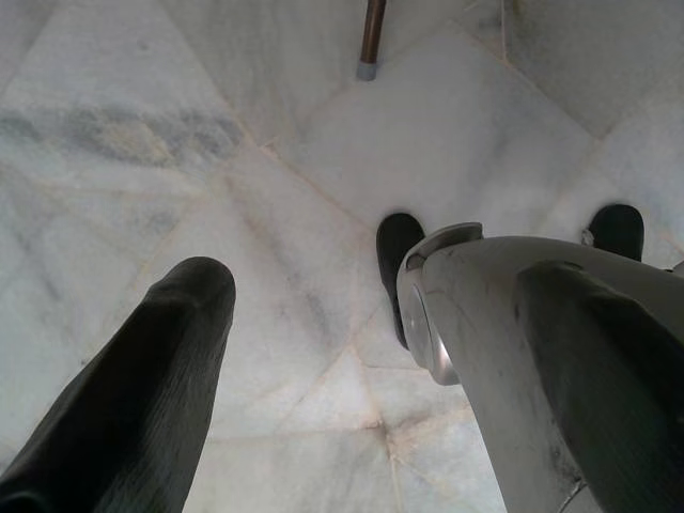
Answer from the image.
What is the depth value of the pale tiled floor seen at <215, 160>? Roughly 0.567 meters from the viewpoint.
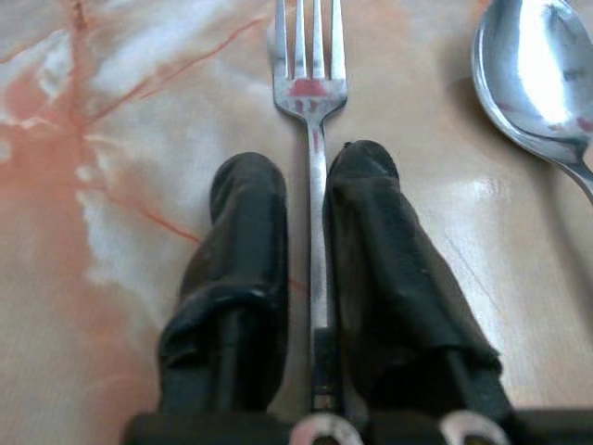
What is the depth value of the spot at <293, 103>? Roughly 0.115 meters from the viewpoint.
